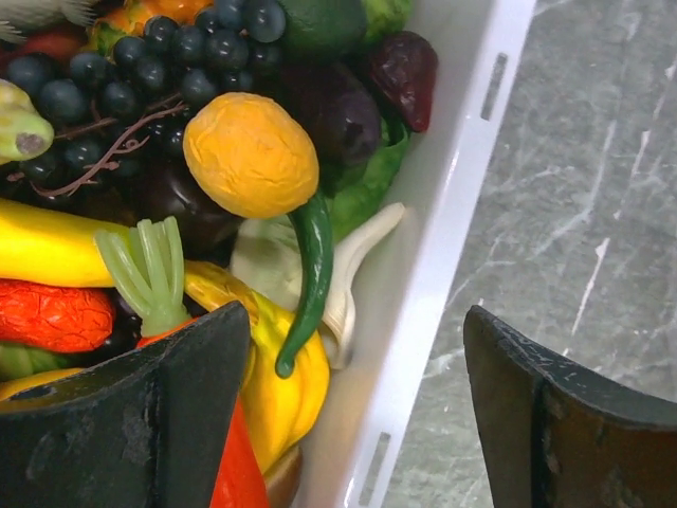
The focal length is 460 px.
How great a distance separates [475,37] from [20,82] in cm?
22.3

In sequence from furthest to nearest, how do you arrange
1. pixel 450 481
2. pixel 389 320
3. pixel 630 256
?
pixel 630 256 → pixel 450 481 → pixel 389 320

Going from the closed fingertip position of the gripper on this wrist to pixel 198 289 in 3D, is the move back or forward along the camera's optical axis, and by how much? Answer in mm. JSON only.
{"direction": "forward", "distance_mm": 70}

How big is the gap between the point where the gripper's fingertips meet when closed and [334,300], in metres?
0.114

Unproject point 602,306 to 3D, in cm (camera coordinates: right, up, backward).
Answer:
(25.3, -5.0, -41.7)

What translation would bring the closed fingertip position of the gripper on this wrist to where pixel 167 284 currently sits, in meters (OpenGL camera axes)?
(-0.082, 0.005, -0.062)

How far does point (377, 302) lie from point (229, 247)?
3.76 inches

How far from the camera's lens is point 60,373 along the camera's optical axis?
245 mm

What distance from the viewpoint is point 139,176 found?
238 mm

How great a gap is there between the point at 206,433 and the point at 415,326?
0.444ft

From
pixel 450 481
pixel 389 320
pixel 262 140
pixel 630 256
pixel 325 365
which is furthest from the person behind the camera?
pixel 630 256

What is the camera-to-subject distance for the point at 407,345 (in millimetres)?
229

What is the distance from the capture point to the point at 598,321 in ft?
1.366

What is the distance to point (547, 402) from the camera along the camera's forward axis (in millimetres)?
76

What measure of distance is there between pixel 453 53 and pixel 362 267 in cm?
14.2

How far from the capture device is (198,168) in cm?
20.9

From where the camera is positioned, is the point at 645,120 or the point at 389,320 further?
the point at 645,120

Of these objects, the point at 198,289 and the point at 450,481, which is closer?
the point at 198,289

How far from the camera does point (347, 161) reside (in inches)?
9.36

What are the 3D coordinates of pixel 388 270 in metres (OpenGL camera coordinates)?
(0.029, -0.009, -0.260)

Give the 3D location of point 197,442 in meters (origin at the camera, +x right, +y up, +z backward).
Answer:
(-0.033, -0.045, -0.110)

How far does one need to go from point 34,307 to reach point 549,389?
0.234 meters

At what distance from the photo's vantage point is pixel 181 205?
0.786 ft

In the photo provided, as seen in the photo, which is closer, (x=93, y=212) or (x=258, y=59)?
(x=258, y=59)

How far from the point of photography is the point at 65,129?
0.224 m

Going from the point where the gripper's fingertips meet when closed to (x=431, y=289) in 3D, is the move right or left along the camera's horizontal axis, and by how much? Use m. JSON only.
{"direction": "right", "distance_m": 0.042}

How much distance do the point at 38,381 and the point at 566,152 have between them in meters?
0.430
